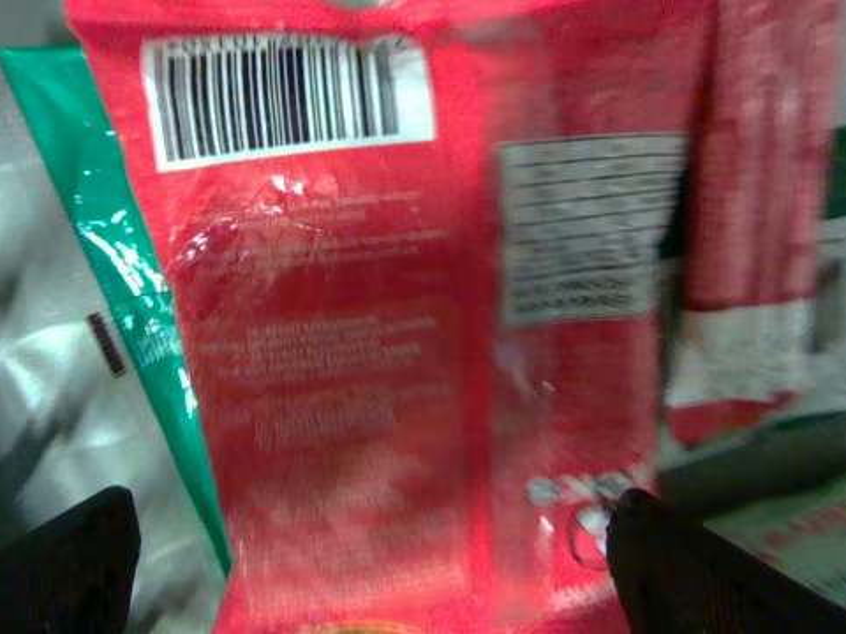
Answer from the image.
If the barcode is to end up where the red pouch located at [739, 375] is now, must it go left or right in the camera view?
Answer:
right
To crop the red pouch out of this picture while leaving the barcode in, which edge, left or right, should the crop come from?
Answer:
right
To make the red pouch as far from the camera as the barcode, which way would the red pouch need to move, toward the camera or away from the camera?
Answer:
toward the camera
